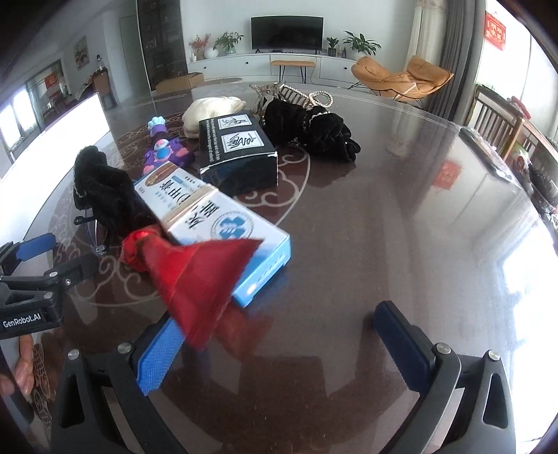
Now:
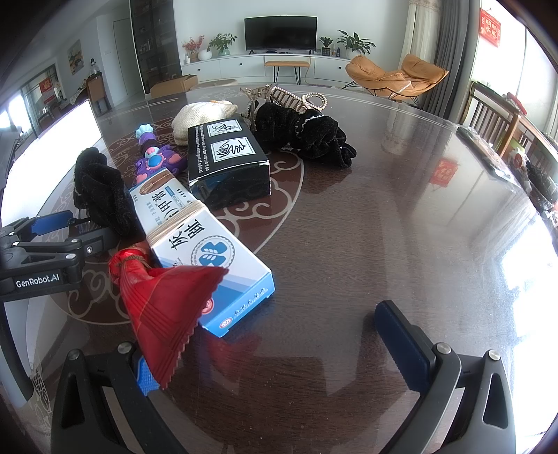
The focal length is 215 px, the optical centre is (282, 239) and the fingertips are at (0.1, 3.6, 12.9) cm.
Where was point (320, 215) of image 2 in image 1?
[325, 205]
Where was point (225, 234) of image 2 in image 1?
[242, 210]
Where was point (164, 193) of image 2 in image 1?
[172, 182]
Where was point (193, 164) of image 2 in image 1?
[204, 154]
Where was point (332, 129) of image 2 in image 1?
[338, 125]
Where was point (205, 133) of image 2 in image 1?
[216, 126]
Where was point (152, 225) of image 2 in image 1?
[164, 211]
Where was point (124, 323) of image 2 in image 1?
[136, 303]
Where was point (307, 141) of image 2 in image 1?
[314, 135]
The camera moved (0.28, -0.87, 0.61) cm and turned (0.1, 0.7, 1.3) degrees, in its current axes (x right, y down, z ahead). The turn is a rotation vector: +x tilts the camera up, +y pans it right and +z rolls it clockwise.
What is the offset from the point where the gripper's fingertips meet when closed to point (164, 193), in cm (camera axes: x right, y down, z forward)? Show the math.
Match in image 1: (172, 182)
Lens distortion: too large to triangulate
Depth ≈ 13.5 cm
Right of the camera ≈ -8.4 cm
Down from the camera ≈ -3.3 cm
From the fingertips = (right, down, depth) - fingertips = (-8.4, -3.3, 13.5) - (0.1, 3.6, 12.9) = (-8.5, -6.9, 0.6) cm
If I closed now, would that point be between the fingertips? no
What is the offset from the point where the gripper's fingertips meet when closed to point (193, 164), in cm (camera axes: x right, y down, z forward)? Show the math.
Match in image 1: (204, 154)
Lens distortion: too large to triangulate
Depth ≈ 13.8 cm
Right of the camera ≈ -6.4 cm
Down from the camera ≈ -5.4 cm
From the fingertips = (right, down, depth) - fingertips = (-6.4, -5.4, 13.8) - (0.1, 3.6, 12.9) = (-6.5, -9.0, 0.9) cm
If I closed now, would that point be between the fingertips? no
